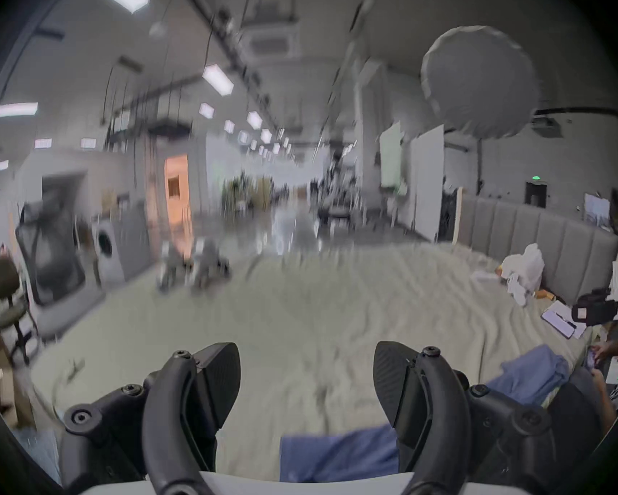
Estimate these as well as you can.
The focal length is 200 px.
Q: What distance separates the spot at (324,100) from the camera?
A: 6.24 meters
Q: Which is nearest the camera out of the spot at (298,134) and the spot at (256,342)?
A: The spot at (256,342)
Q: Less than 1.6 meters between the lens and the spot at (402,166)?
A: No
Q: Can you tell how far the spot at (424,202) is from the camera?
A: 3.07 meters
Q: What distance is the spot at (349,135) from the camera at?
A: 6.69 meters
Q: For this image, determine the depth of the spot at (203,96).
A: 5.25 meters
